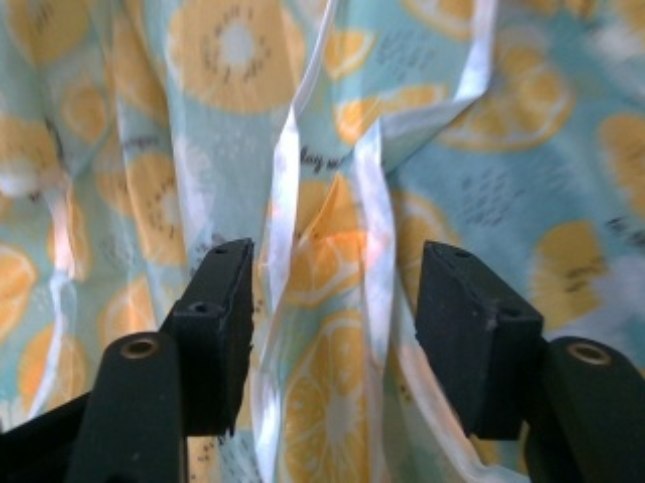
Which is closer: the spot at pixel <69, 266>, the spot at pixel <375, 347>?
the spot at pixel <375, 347>
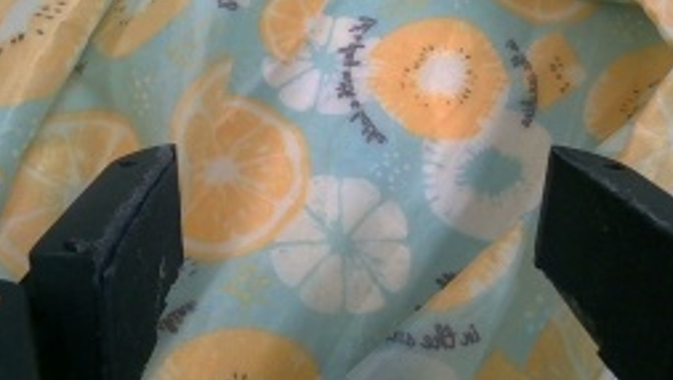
Which is closer: the fabric seen at <347, 83>, the spot at pixel <22, 104>?
the spot at pixel <22, 104>
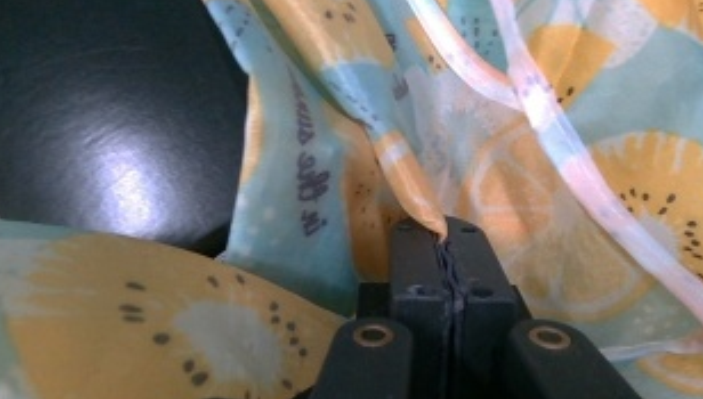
Which is closer: the spot at pixel <286, 224>, the spot at pixel <46, 151>?
the spot at pixel <286, 224>
